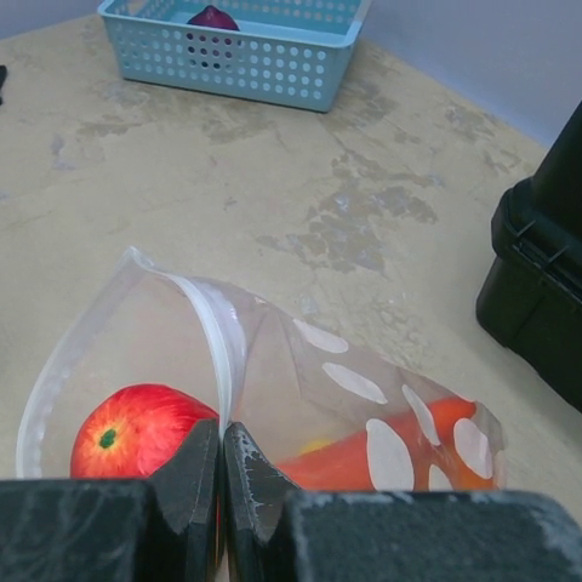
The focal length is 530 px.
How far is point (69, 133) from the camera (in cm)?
59.5
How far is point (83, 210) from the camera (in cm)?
51.6
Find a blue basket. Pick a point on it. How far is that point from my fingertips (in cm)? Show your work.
Where the fingertips would meet: at (221, 427), depth ≈ 14.6 cm
Blue basket: at (279, 61), depth ≈ 56.9 cm
Ahead = object depth - fingertip depth = 56.9 - 14.6 = 42.3 cm
Right of the fingertips ≈ 5.6 cm
Down from the fingertips ≈ -29.2 cm
Straight-line distance = √(ahead² + right² + down²) = √(42.3² + 5.6² + (-29.2)²) = 51.7 cm
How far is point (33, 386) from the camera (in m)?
0.40
